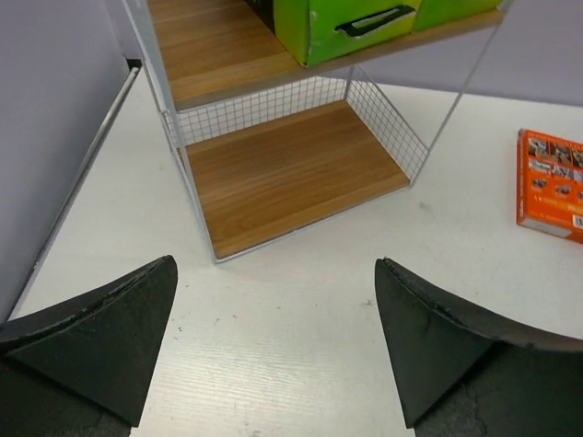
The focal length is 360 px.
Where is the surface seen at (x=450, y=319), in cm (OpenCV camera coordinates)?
(3.7, 2.4, 8.3)

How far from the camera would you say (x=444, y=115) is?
0.610 meters

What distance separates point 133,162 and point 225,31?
30.4 cm

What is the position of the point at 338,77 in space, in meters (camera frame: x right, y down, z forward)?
(0.084, -0.250, 0.645)

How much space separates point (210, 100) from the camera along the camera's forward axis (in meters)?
0.254

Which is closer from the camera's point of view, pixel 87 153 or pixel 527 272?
pixel 527 272

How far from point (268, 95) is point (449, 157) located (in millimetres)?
303

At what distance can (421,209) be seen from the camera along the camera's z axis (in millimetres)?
506

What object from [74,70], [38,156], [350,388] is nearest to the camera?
[350,388]

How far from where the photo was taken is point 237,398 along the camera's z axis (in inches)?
14.52

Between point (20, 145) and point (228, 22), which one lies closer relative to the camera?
point (228, 22)

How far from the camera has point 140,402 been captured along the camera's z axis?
0.370ft

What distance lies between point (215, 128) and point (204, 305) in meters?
0.274

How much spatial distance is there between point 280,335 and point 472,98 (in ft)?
1.737

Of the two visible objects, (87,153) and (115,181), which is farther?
(87,153)

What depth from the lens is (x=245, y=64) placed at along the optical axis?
0.264 metres

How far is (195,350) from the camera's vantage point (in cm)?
39.2

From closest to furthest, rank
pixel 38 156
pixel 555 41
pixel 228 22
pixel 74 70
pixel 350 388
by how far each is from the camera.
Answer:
1. pixel 228 22
2. pixel 350 388
3. pixel 38 156
4. pixel 74 70
5. pixel 555 41

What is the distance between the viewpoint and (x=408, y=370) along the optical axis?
0.356 ft

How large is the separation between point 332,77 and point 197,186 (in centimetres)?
32.4

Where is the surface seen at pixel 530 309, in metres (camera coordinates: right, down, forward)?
(0.290, 0.111, 0.436)

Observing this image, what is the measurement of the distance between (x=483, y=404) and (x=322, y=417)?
1.119 feet

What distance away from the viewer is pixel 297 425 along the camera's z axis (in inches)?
14.13
